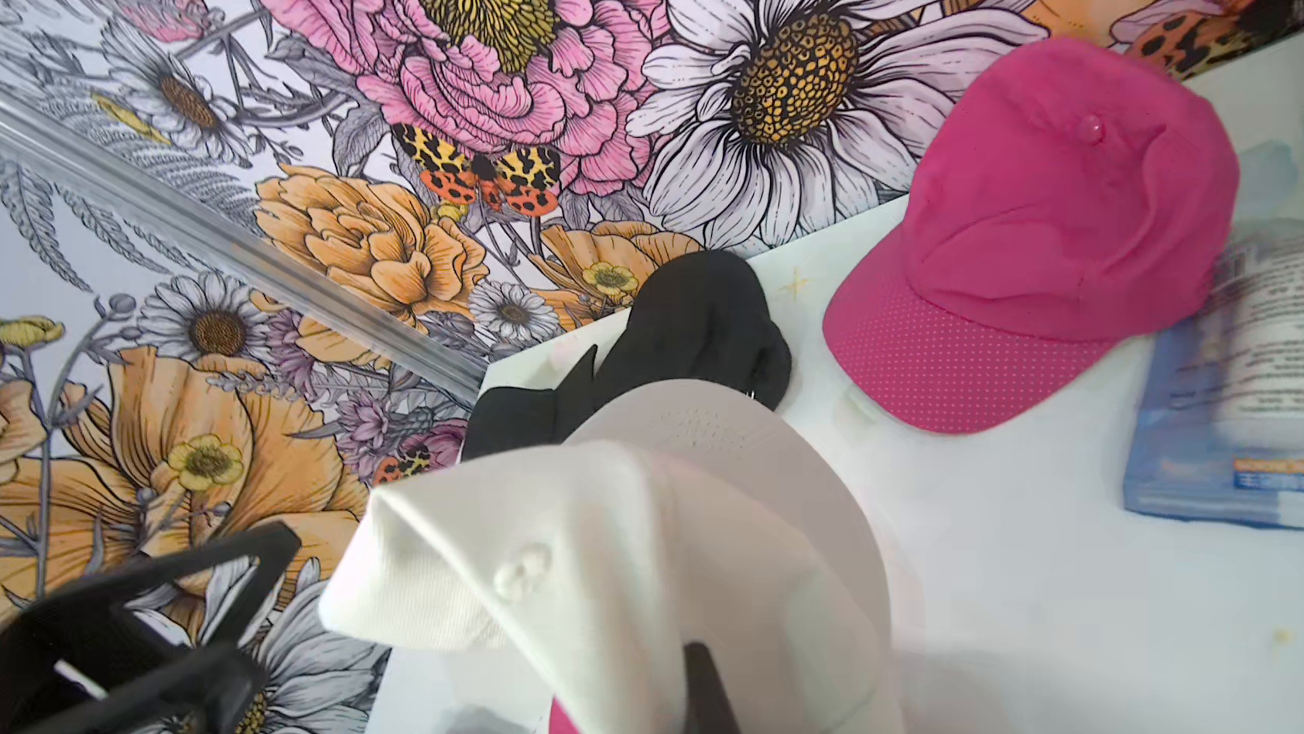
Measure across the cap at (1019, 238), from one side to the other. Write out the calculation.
Physical size: about 17.0 cm
Opposite edges: (916, 173), (1160, 328)
Size in pixels = sqrt((1160 - 916)^2 + (328 - 173)^2) = 289 px
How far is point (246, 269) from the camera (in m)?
0.607
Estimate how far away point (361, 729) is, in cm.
61.1
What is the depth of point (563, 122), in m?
0.428
